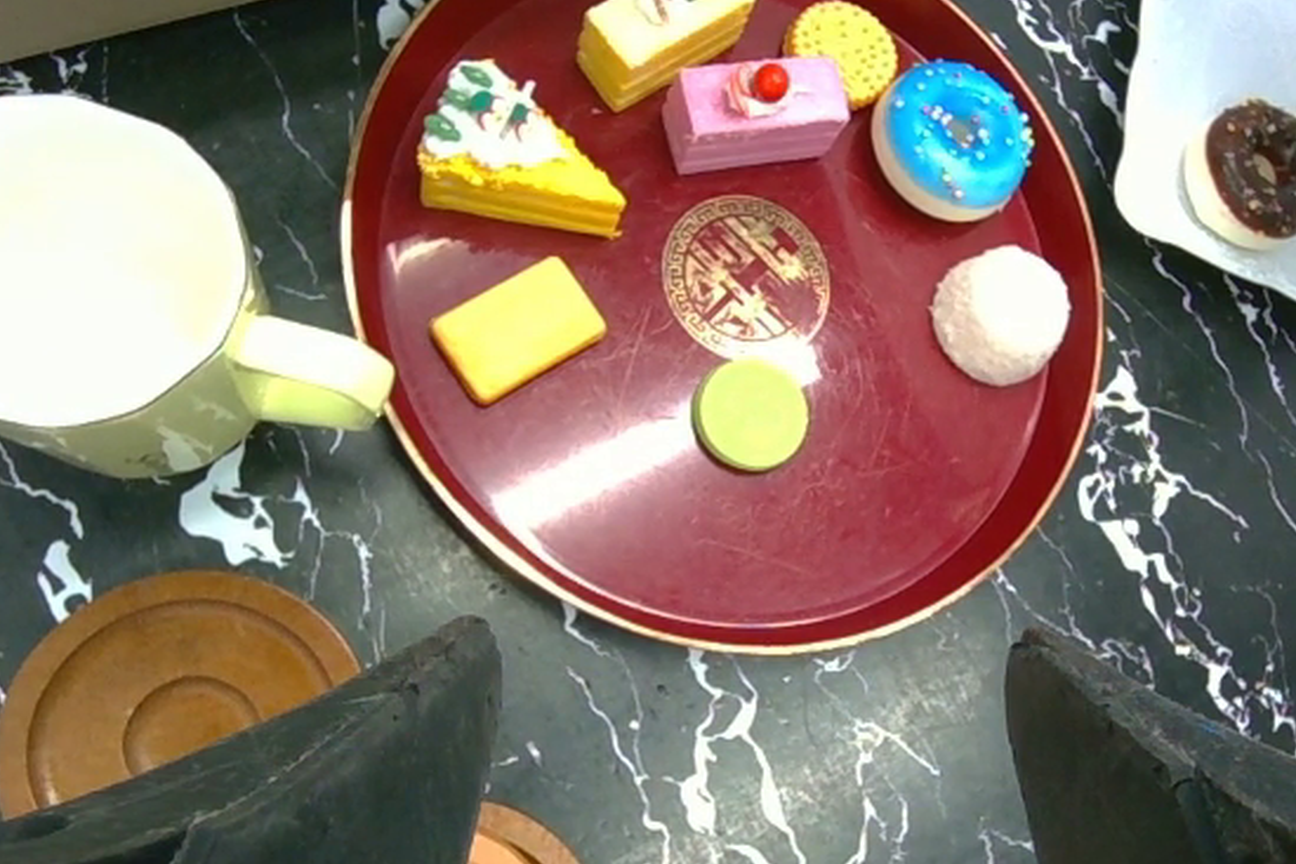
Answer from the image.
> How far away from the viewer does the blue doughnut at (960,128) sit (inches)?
Somewhere near 16.5 inches.
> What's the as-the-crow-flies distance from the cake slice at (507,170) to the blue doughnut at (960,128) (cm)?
My estimate is 18.7 centimeters.
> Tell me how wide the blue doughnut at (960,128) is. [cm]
My estimate is 6.7 centimeters.
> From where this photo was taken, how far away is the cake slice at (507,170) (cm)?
Depth: 35.5 centimeters.
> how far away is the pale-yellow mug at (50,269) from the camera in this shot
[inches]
Close to 9.4 inches.
